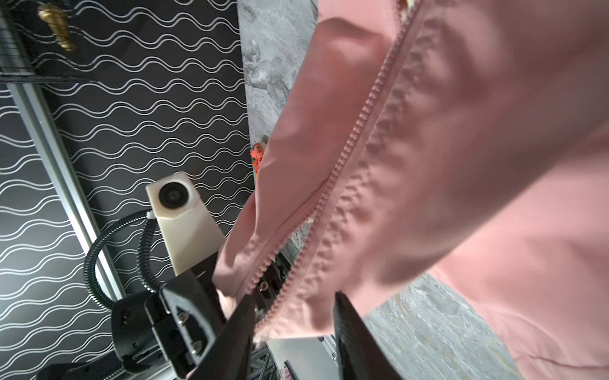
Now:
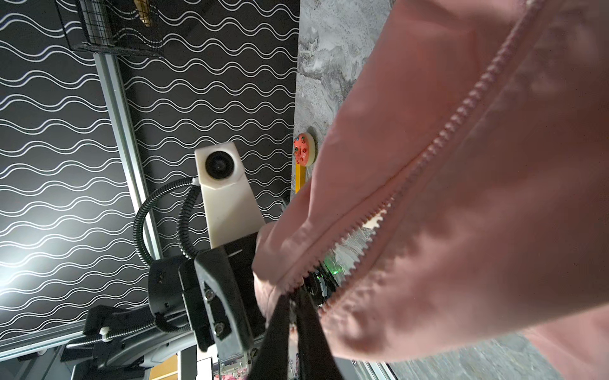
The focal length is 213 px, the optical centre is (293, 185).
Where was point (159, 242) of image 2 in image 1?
[118, 279]
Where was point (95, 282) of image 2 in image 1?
[44, 340]
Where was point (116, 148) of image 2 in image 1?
[51, 185]
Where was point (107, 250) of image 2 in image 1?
[55, 300]
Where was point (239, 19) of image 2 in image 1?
[177, 35]
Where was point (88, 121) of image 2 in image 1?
[11, 159]
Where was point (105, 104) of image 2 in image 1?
[30, 138]
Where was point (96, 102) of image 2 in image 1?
[19, 137]
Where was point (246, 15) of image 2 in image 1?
[185, 30]
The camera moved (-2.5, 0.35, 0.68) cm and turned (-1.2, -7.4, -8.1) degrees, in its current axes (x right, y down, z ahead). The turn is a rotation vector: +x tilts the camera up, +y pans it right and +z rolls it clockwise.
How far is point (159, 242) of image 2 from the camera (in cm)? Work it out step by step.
Match in image 1: (118, 279)
Lens distortion: small
With the camera's turn undone = (118, 279) rotated by (1.2, 7.4, 8.1) degrees = (151, 244)
Shift in x = 151 - 159 = -8 px, too small to triangulate
Depth by eye: about 59.7 cm
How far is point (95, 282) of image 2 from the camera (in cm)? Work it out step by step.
Match in image 1: (44, 340)
Lens distortion: small, but non-square pixels can throw off triangulation
Depth by eye: about 58.1 cm
